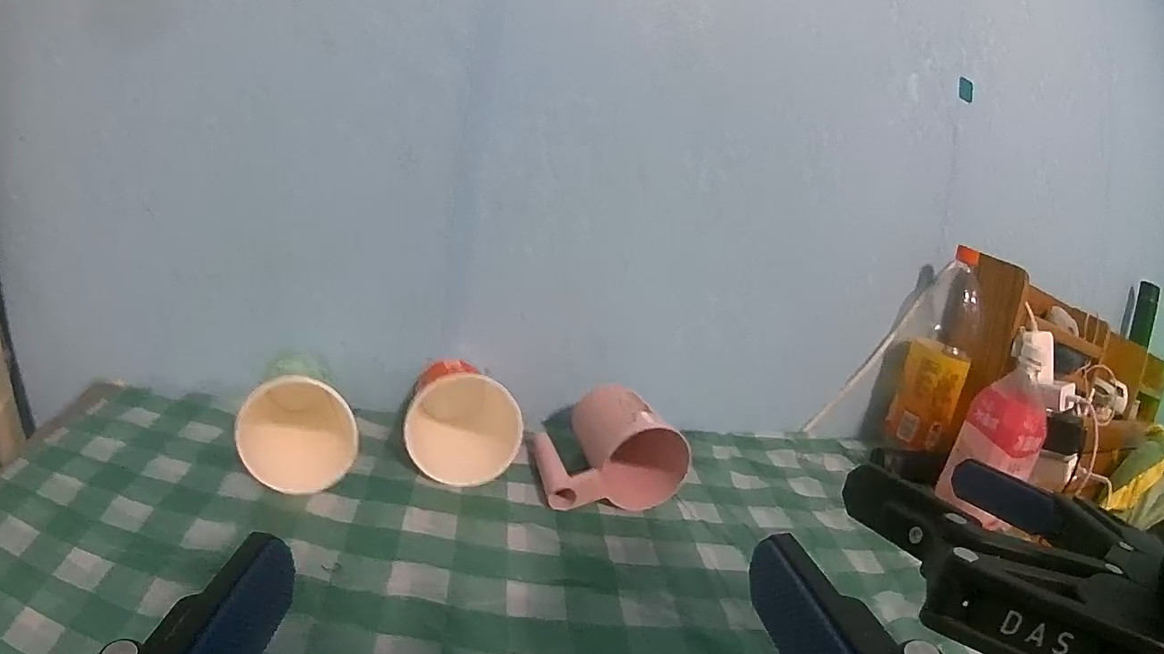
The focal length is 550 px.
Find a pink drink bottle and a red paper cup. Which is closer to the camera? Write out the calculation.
Pink drink bottle: pixel (990, 440), depth ≈ 38.2 cm
Red paper cup: pixel (462, 428), depth ≈ 46.0 cm
Comparison: 38.2 < 46.0
Closer: pink drink bottle
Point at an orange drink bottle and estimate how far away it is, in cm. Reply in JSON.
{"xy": [932, 372], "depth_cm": 49.8}
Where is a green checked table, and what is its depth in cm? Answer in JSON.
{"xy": [487, 632], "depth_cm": 28.1}
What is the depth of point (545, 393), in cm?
52.5
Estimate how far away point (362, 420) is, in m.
0.484
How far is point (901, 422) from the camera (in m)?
0.538
